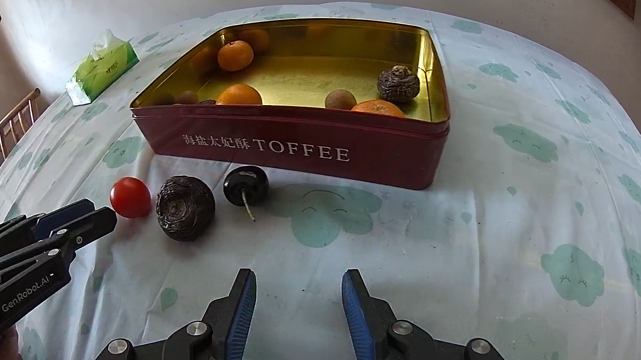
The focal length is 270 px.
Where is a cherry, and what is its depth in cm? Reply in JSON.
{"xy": [246, 179], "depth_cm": 15.5}
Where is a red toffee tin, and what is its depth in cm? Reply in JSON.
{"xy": [299, 145], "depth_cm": 16.0}
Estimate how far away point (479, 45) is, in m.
0.29
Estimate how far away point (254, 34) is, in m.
0.27
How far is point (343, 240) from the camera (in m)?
0.15
